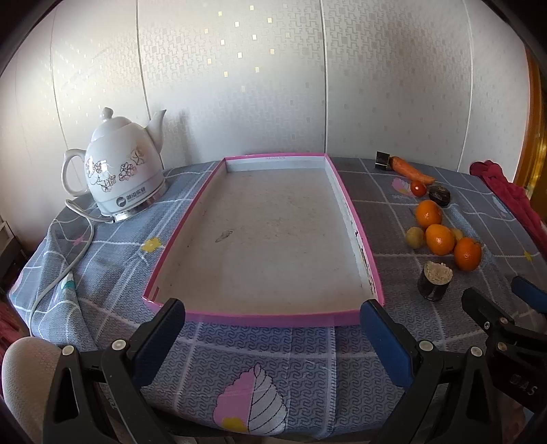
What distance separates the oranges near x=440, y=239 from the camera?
Depth: 0.174 metres.

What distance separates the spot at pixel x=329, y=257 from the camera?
Depth: 0.200 metres.

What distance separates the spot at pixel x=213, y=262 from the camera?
Depth: 0.206 metres.

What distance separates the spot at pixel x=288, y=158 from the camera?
Depth: 0.352 metres.

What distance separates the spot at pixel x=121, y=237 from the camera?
Depth: 0.253 metres.

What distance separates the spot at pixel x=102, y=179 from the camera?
Depth: 0.241 metres.

